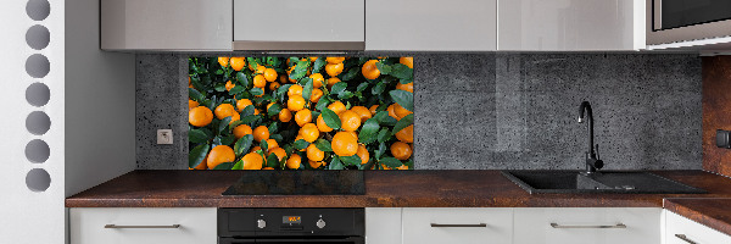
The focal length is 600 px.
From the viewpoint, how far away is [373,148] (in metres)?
2.60

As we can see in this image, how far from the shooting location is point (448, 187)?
214 centimetres

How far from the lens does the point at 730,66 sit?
7.69 feet

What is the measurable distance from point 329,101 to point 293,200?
75 cm

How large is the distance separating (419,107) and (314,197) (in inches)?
32.6

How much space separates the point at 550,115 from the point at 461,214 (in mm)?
871

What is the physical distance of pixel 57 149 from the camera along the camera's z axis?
1.96 meters

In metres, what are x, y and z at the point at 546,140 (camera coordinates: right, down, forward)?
(0.78, 0.08, 2.60)

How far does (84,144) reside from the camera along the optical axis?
6.91ft

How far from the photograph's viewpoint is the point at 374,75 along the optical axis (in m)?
2.57

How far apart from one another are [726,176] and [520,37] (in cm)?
104

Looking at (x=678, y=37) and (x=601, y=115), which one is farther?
(x=601, y=115)

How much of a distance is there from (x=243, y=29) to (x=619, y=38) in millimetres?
1391

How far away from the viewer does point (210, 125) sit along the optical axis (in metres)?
2.61

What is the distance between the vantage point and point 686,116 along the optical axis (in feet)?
8.46

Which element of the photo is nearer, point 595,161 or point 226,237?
point 226,237

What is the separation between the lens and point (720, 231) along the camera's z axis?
156 centimetres

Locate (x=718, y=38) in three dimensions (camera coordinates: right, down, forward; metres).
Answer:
(1.05, -0.25, 1.79)

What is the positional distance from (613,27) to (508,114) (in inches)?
22.6

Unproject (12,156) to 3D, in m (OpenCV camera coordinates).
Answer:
(-1.17, 0.12, 1.99)

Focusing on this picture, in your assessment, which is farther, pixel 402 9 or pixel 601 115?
pixel 601 115
